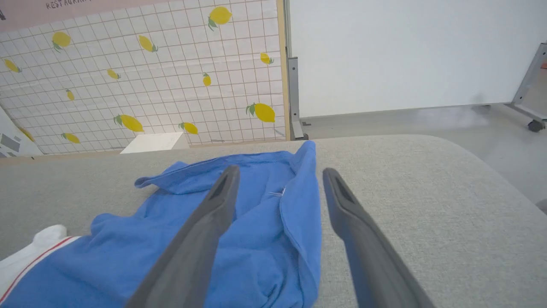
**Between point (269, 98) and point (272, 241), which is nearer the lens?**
Point (272, 241)

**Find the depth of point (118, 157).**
16.3 in

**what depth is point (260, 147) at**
16.0 in

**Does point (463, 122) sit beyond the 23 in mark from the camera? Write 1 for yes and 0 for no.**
1

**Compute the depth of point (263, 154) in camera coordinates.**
13.7 in

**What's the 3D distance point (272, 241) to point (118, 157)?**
14.8 in

